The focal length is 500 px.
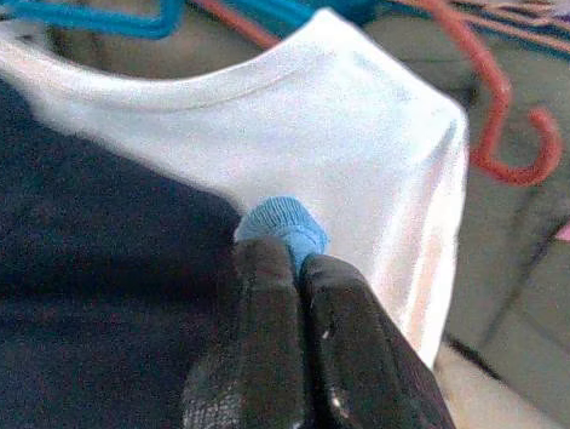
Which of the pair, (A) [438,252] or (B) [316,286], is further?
(A) [438,252]

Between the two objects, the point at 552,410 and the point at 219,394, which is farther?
the point at 552,410

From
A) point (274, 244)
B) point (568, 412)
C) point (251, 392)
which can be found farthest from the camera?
point (568, 412)

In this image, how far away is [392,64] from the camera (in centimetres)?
22.3

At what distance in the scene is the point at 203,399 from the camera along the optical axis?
59 millimetres

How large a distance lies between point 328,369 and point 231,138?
18.2 cm

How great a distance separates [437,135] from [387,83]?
0.04m

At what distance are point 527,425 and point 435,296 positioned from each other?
29.69 inches

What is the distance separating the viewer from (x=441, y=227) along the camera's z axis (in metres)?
0.26

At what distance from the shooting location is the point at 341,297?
0.07 meters

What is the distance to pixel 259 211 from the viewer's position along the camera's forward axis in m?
0.11

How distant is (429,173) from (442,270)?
0.190 feet

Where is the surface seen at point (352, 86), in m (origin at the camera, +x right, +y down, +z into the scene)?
(0.030, -0.058, 0.227)

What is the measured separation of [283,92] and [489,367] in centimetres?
80.6

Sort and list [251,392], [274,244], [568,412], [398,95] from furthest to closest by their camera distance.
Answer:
1. [568,412]
2. [398,95]
3. [274,244]
4. [251,392]

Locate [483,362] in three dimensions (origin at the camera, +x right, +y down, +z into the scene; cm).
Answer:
(35.3, 26.5, 87.7)

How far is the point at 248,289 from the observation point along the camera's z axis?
73mm

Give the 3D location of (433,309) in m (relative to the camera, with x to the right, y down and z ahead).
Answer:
(0.084, 0.054, 0.279)

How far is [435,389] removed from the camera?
0.07 meters

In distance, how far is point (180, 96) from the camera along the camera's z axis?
0.21 meters

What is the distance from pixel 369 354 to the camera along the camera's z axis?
62mm

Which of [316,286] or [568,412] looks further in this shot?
[568,412]
